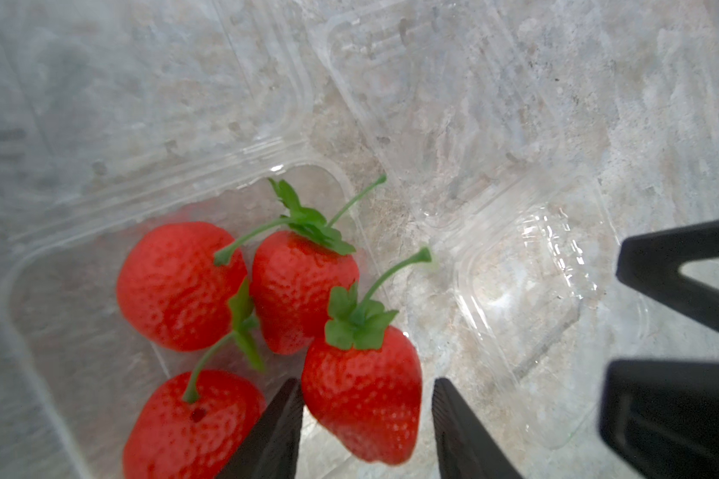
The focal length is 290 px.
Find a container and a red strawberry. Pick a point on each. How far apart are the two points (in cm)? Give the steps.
Container: pixel (167, 122), depth ≈ 11.3 cm
Red strawberry: pixel (175, 293), depth ≈ 8.3 cm
Offset in the image plane ≈ 6.0 cm
Depth offset = 11.3 - 8.3 = 3.0 cm
Straight-line distance = √(offset in the image plane² + depth offset²) = √(6.0² + 3.0²) = 6.7 cm
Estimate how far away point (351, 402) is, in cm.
8.3
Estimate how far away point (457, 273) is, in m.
0.155
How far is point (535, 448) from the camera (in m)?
0.167
